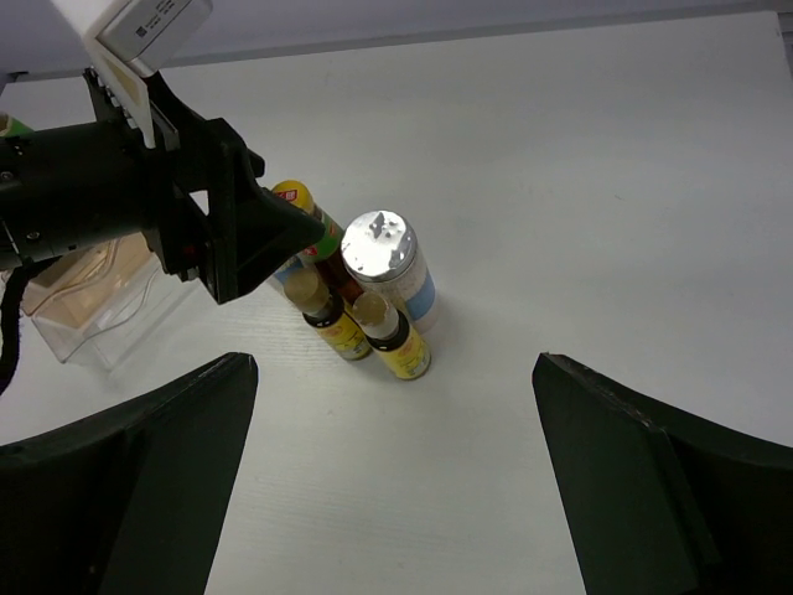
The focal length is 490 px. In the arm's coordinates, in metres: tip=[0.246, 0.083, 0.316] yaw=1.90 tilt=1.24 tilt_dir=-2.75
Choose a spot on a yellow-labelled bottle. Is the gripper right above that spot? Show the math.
Yellow-labelled bottle: at (320, 304)
Where the gripper would land: (468, 446)
Gap right in the picture ≈ -0.096 m
Gap up in the picture ≈ 0.096 m
Picture right, in the arm's axes = (cos(yaw), sin(yaw)) = (cos(1.90), sin(1.90)) = (-0.323, 0.946)
Picture up, in the arm's axes = (-sin(yaw), cos(yaw)) = (-0.946, -0.323)
Move = gap right × picture right + gap up × picture up = -0.096 × (-0.323, 0.946) + 0.096 × (-0.946, -0.323) = (-0.060, -0.122) m
New position = tip + move = (0.246, 0.083) + (-0.060, -0.122) = (0.186, -0.039) m
Distance to move = √((-0.060)² + (-0.122)²) = 0.136 m
Lined up (within 0.02 m)? 0.136 ≥ 0.02, so no
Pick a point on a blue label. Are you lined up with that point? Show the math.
Blue label: at (419, 304)
Where the gripper would land: (468, 446)
Gap right in the picture ≈ -0.030 m
Gap up in the picture ≈ 0.112 m
Picture right, in the arm's axes = (cos(yaw), sin(yaw)) = (cos(1.90), sin(1.90)) = (-0.323, 0.946)
Picture up, in the arm's axes = (-sin(yaw), cos(yaw)) = (-0.946, -0.323)
Move = gap right × picture right + gap up × picture up = -0.030 × (-0.323, 0.946) + 0.112 × (-0.946, -0.323) = (-0.096, -0.065) m
New position = tip + move = (0.246, 0.083) + (-0.096, -0.065) = (0.150, 0.018) m
Distance to move = √((-0.096)² + (-0.065)²) = 0.116 m
Lined up (within 0.02 m)? 0.116 ≥ 0.02, so no
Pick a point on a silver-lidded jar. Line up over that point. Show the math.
Silver-lidded jar: at (384, 259)
Where the gripper would land: (468, 446)
Gap right in the picture ≈ -0.043 m
Gap up in the picture ≈ 0.121 m
Picture right, in the arm's axes = (cos(yaw), sin(yaw)) = (cos(1.90), sin(1.90)) = (-0.323, 0.946)
Picture up, in the arm's axes = (-sin(yaw), cos(yaw)) = (-0.946, -0.323)
Move = gap right × picture right + gap up × picture up = -0.043 × (-0.323, 0.946) + 0.121 × (-0.946, -0.323) = (-0.101, -0.080) m
New position = tip + move = (0.246, 0.083) + (-0.101, -0.080) = (0.145, 0.003) m
Distance to move = √((-0.101)² + (-0.080)²) = 0.129 m
Lined up before the move (within 0.02 m)? 0.129 ≥ 0.02, so no
